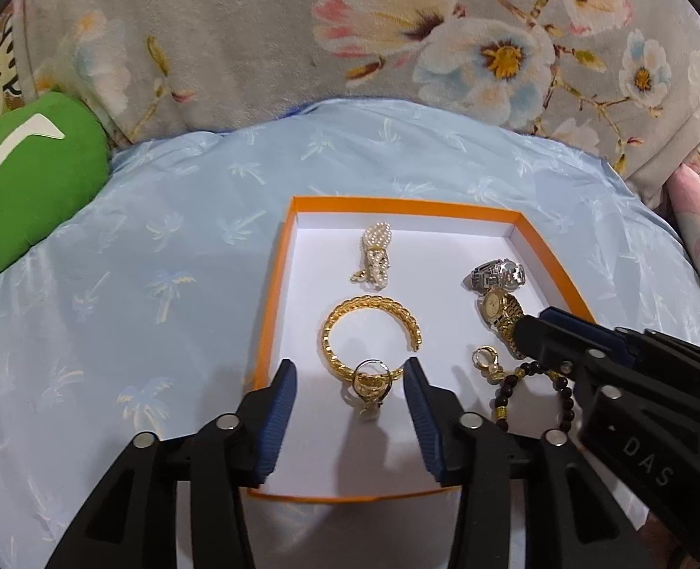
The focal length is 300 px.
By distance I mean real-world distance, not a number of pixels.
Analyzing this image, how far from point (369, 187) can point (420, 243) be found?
3.62 inches

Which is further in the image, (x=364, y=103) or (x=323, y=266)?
(x=364, y=103)

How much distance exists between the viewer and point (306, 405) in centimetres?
14.2

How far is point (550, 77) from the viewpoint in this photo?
0.290m

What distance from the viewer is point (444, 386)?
0.153 meters

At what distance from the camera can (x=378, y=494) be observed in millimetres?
112

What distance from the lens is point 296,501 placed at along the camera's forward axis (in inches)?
4.18

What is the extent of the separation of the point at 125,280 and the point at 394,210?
9.20 inches

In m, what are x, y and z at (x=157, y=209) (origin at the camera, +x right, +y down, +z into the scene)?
(-0.198, -0.077, 0.250)

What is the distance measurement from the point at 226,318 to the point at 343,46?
357mm

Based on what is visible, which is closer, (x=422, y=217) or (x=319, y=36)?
(x=422, y=217)

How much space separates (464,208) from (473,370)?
14.1cm

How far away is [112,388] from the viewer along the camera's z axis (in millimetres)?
131

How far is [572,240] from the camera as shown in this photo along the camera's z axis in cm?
26.2

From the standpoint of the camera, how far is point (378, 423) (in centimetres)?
13.7

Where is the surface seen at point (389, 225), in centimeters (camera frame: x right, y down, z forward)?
(3.3, -5.0, 24.6)

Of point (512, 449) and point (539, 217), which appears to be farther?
point (539, 217)

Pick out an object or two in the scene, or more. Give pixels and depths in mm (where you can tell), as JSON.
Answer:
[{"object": "ring", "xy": [370, 384]}, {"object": "gold bangle", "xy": [368, 331]}, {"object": "orange box", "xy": [272, 312], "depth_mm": 152}]
